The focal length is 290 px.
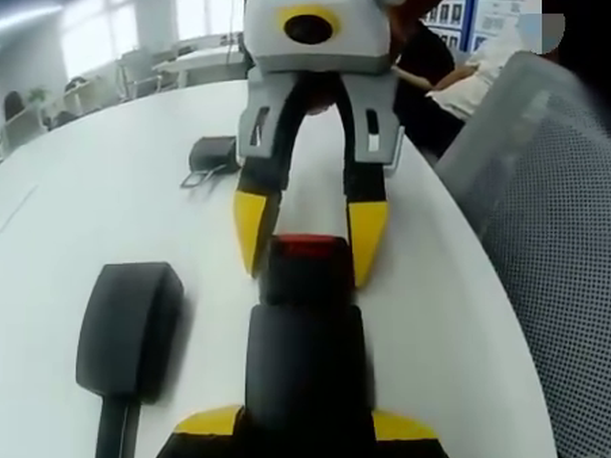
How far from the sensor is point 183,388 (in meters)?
0.117

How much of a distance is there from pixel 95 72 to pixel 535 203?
4993 mm

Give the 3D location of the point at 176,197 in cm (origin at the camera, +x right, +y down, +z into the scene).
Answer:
(-11.7, -3.2, 24.4)

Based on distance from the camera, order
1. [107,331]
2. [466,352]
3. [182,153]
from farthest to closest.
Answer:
1. [182,153]
2. [466,352]
3. [107,331]

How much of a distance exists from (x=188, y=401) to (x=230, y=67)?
2.541m

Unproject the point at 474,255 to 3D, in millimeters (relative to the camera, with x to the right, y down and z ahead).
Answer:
(132, 16, 195)

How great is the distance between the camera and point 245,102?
0.475 metres

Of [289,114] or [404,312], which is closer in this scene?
[404,312]

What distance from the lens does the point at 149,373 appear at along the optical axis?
10.8 centimetres

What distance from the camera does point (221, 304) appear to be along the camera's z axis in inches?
6.23

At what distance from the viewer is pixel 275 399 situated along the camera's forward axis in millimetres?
91

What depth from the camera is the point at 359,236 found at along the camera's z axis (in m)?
0.161

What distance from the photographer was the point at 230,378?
0.124 metres

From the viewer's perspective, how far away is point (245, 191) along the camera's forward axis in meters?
0.172

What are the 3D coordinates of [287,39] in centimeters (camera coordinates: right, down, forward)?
(-0.9, -10.6, 13.4)

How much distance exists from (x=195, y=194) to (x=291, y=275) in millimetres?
149

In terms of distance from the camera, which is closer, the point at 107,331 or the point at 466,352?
the point at 107,331

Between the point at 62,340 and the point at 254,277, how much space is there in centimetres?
14.3

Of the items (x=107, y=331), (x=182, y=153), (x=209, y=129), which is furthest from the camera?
(x=209, y=129)

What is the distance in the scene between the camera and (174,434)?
7.2 cm

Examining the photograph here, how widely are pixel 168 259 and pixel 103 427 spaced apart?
121mm

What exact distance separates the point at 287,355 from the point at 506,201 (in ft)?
0.711

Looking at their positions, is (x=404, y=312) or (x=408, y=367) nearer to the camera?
(x=408, y=367)
